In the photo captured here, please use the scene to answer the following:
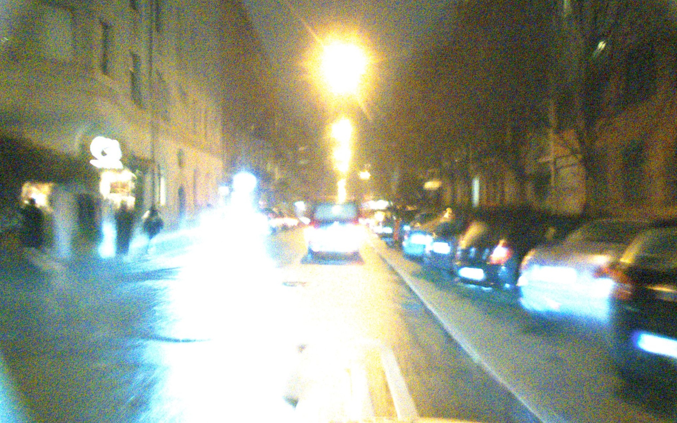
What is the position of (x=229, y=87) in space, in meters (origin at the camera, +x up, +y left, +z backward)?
(8.70, 8.01, -42.21)

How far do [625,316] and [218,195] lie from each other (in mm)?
33813

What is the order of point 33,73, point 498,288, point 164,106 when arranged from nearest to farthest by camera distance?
point 498,288, point 33,73, point 164,106

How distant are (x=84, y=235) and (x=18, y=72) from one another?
16.0ft

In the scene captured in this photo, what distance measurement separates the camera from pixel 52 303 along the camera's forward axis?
9.64 m

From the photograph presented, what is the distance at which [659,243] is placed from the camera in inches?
186

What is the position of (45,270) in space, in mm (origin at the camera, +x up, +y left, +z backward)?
(-1593, 8283, -16243)

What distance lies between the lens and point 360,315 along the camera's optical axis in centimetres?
889

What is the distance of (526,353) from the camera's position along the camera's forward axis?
6.51 meters

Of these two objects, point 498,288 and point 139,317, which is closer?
point 139,317

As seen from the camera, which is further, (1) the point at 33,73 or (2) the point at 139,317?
(1) the point at 33,73

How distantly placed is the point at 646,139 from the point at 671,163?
1904 mm

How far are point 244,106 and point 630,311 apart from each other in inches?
1845

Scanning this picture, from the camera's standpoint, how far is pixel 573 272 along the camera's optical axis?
22.4 ft

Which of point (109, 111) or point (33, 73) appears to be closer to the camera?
point (33, 73)

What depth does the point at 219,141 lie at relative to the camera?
1544 inches

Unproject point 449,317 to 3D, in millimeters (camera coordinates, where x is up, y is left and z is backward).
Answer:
(-1548, -1696, -8704)

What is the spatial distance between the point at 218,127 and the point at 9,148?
968 inches

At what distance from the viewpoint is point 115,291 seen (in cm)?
1070

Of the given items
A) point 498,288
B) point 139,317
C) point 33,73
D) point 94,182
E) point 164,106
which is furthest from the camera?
point 164,106

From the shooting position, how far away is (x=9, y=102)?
52.8 feet

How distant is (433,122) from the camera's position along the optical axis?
34284mm

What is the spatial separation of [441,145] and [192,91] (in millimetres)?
14726
